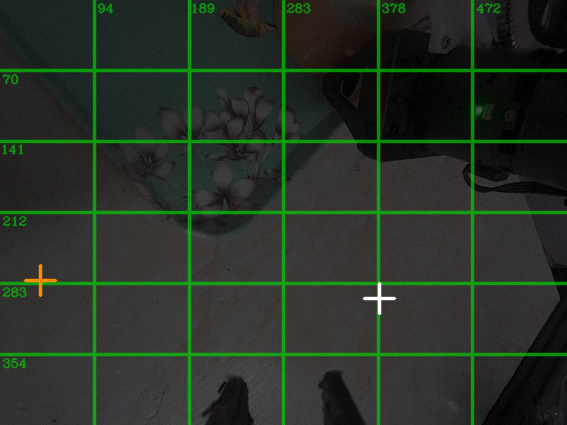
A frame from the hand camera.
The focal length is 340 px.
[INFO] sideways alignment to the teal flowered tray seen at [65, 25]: 5.1 in left.
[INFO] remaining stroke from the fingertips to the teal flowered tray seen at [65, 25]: 6.7 in.
